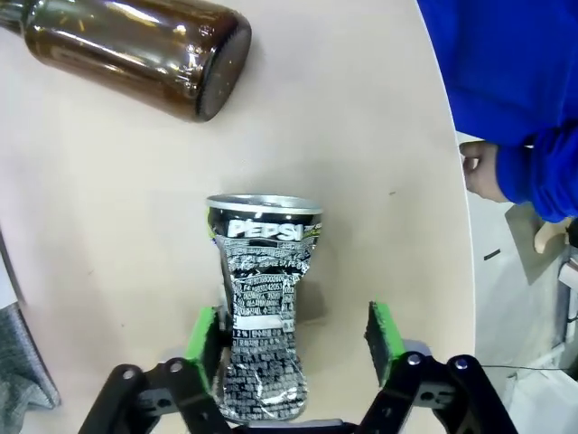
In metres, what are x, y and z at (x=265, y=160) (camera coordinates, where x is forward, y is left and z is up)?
(0.163, 0.012, 0.032)

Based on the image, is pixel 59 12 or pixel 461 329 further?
pixel 461 329

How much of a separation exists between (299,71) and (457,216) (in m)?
0.12

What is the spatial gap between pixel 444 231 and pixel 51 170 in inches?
9.25

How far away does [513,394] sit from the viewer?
1179 millimetres

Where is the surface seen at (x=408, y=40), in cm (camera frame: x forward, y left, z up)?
(15.6, -6.8, 10.3)

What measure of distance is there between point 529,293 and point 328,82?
1.45 m

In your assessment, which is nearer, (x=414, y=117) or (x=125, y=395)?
(x=125, y=395)

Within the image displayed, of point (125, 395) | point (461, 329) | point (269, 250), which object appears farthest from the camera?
point (461, 329)

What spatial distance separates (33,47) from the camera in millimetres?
108

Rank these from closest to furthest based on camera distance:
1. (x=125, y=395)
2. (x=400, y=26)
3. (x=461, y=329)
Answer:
(x=125, y=395) → (x=400, y=26) → (x=461, y=329)

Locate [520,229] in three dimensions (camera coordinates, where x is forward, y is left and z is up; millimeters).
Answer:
(1072, -923, -23)

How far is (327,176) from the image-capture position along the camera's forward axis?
0.17m

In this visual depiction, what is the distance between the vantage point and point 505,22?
0.15m

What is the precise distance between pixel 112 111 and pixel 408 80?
16.4 cm

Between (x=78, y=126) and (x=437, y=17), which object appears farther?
(x=437, y=17)

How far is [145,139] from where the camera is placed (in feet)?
0.52

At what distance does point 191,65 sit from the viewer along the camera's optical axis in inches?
4.33

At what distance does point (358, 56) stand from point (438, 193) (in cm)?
8.7

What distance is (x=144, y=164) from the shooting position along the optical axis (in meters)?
0.16

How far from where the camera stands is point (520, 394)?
3.751ft

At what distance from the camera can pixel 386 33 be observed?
155mm

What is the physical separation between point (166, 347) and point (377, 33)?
21.8 centimetres
